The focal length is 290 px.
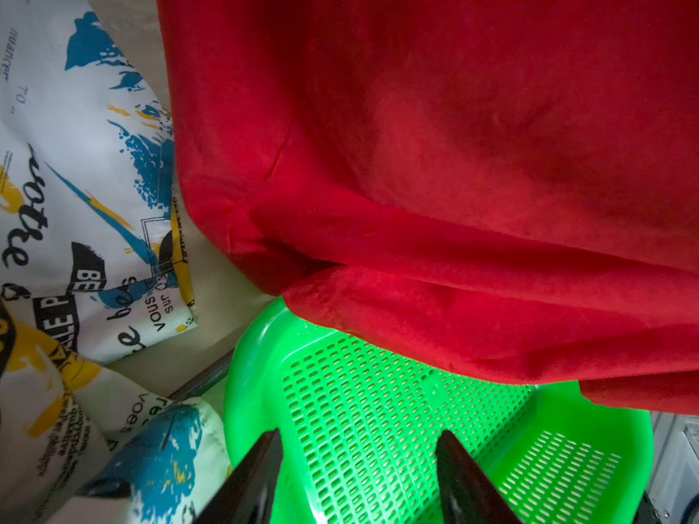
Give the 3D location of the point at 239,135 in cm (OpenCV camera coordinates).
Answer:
(-5.0, -5.4, 13.5)

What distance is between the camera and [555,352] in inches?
5.58

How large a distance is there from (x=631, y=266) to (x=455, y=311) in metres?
0.083

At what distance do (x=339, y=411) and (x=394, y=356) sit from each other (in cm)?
7.1

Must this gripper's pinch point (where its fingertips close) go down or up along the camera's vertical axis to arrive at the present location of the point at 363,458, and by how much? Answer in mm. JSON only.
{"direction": "down", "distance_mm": 113}

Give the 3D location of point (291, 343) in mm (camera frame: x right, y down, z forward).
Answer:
(-48, 63, 249)

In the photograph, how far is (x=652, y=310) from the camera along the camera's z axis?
0.097m

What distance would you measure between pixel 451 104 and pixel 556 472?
0.367 m

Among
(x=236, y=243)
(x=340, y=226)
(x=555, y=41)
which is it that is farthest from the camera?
(x=236, y=243)

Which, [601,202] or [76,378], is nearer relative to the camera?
[601,202]

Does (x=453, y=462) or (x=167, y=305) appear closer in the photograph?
(x=453, y=462)

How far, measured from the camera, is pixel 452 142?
0.282 feet

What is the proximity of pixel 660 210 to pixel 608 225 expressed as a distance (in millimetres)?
11

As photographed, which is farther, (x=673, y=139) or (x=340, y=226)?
(x=340, y=226)

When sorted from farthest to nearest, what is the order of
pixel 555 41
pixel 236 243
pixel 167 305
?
pixel 167 305, pixel 236 243, pixel 555 41

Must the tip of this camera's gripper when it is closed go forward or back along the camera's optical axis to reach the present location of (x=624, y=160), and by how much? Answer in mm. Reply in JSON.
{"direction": "back", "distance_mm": 26}

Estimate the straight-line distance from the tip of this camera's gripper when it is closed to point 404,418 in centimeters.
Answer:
21.7

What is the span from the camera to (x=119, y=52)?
21.3 centimetres

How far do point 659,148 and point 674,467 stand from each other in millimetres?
649

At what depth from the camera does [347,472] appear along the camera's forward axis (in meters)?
0.255

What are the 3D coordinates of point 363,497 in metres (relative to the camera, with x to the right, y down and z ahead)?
(0.012, 0.186, 0.252)

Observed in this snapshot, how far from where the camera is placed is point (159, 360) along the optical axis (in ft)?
0.680

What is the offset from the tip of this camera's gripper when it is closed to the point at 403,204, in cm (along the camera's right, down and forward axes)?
(1.7, -6.9, 1.6)

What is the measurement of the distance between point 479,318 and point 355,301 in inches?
2.71

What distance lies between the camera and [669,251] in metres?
0.078

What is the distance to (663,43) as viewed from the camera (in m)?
0.056

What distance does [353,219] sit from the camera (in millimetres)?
148
